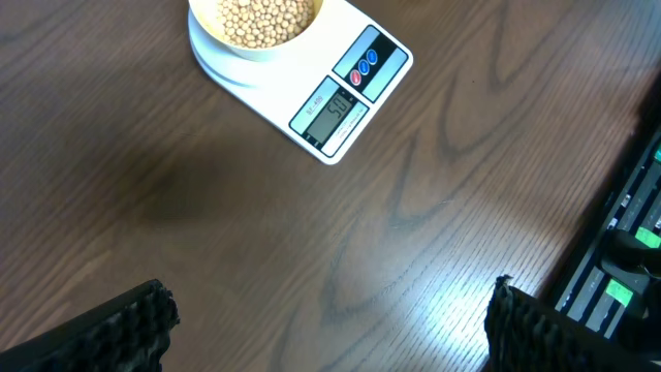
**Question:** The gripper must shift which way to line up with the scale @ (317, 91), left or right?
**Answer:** left

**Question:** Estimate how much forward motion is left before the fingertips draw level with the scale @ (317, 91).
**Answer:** 27.9 cm

